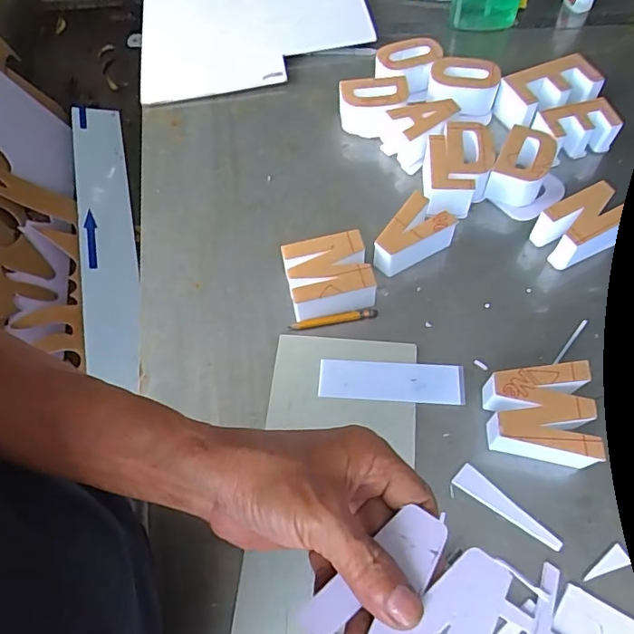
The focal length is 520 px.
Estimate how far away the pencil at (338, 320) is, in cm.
53.2
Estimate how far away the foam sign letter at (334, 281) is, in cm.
53.6
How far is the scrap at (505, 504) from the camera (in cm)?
44.0
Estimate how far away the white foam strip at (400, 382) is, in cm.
49.5
